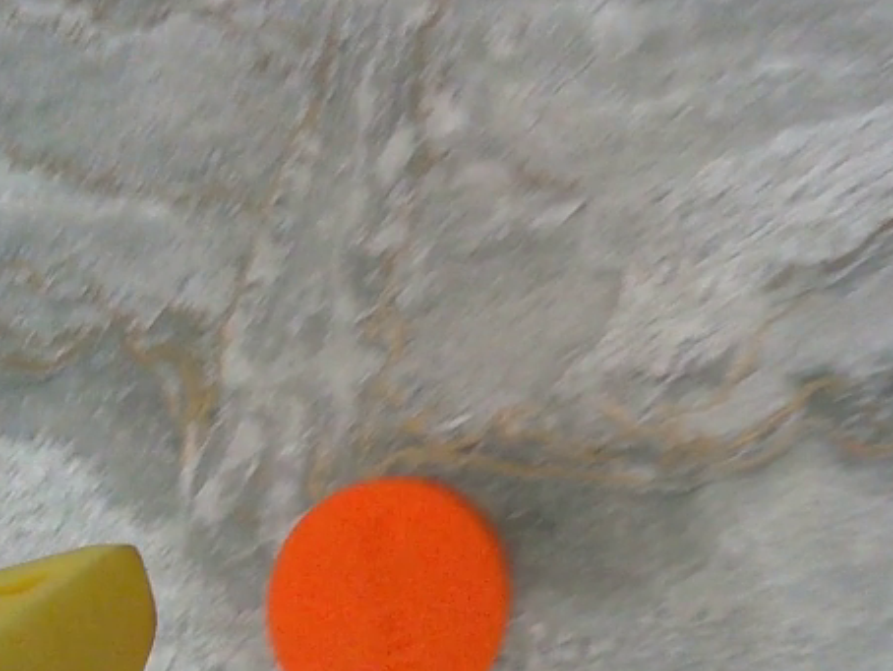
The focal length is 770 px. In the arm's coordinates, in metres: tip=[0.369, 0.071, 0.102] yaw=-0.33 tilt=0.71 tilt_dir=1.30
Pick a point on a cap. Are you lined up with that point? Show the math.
Cap: pixel (388, 603)
Going straight down, the gripper lands at: (551, 540)
Gap right in the image ≈ -0.033 m
Gap up in the image ≈ -0.010 m
Image right, in the arm's axes = (cos(yaw), sin(yaw)) = (cos(-0.33), sin(-0.33)) = (0.946, -0.324)
Image up, in the arm's axes = (-sin(yaw), cos(yaw)) = (0.324, 0.946)
Move = gap right × image right + gap up × image up = -0.033 × (0.946, -0.324) + (-0.010) × (0.324, 0.946) = (-0.034, 0.001) m
Target = tip + move = (0.369, 0.071) + (-0.034, 0.001) = (0.335, 0.072) m
Distance to move = √((-0.034)² + 0.001²) = 0.034 m
Lined up (within 0.02 m)? 0.034 ≥ 0.02, so no
